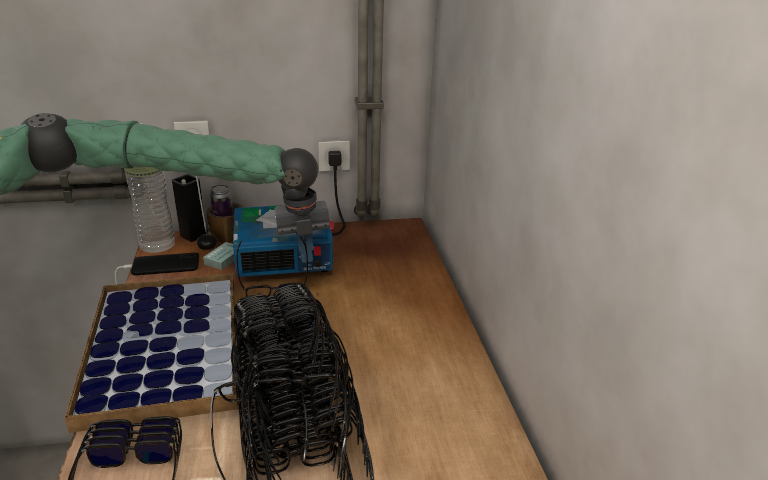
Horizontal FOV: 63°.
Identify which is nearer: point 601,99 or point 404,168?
point 601,99

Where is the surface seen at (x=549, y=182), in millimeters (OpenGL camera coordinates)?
(250, 87, -938)

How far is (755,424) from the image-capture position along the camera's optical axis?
548mm

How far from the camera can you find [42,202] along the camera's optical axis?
5.216ft

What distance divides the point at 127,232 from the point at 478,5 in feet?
3.541

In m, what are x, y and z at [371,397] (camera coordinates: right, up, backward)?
(-0.023, -0.288, -1.137)

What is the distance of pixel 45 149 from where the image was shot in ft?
3.951

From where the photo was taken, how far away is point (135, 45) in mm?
1446

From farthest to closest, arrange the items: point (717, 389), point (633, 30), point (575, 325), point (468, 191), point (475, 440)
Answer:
point (468, 191) > point (475, 440) > point (575, 325) > point (633, 30) > point (717, 389)

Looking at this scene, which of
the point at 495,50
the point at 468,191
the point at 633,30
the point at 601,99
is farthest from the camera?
the point at 468,191

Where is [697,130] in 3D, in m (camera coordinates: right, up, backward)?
(0.303, 0.106, -0.601)

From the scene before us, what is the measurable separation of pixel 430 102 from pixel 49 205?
1.020m

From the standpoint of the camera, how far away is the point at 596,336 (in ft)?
2.701

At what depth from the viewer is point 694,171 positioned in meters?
0.608

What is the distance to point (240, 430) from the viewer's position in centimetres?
101.7

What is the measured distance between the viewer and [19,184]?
1.202m

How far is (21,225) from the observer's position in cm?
161.0

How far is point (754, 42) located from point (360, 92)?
110.0cm

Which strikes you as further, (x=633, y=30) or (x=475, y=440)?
(x=475, y=440)

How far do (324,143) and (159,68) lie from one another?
1.431ft

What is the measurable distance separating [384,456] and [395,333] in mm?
327

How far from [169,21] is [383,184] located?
26.49 inches

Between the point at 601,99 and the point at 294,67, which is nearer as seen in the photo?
the point at 601,99
